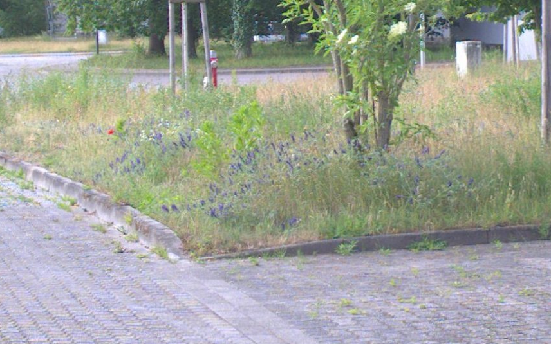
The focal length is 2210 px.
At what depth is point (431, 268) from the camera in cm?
1425

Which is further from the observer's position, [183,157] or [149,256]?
[183,157]

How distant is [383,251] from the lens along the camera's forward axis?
14828 millimetres

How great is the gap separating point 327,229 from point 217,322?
3116 mm

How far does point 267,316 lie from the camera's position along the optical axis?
12.5 m

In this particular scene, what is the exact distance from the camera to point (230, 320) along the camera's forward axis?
485 inches

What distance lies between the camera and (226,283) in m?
13.8

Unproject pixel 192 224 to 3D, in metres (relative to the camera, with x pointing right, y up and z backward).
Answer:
(-0.59, -0.37, -15.81)

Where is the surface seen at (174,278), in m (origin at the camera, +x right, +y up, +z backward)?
(-0.64, -0.68, -14.14)

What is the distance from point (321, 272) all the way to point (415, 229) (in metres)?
1.12

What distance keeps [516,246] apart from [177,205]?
2.77 meters

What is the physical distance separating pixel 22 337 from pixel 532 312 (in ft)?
9.12

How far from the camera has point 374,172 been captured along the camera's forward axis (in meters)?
16.1

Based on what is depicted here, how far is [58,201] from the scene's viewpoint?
20.4 meters

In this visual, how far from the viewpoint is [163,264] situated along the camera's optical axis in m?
15.0

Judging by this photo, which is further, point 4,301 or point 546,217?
point 546,217

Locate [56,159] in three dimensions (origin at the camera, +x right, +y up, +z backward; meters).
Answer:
(-2.49, 0.14, -25.16)

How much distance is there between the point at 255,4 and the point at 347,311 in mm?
63671

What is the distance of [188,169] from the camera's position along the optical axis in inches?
749

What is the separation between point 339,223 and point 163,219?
1.87 meters

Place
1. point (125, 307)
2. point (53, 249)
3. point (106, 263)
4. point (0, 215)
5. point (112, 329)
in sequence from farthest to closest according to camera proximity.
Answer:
point (0, 215) → point (53, 249) → point (106, 263) → point (125, 307) → point (112, 329)

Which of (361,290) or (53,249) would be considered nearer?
(361,290)

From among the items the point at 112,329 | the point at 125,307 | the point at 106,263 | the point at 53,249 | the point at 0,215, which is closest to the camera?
the point at 112,329
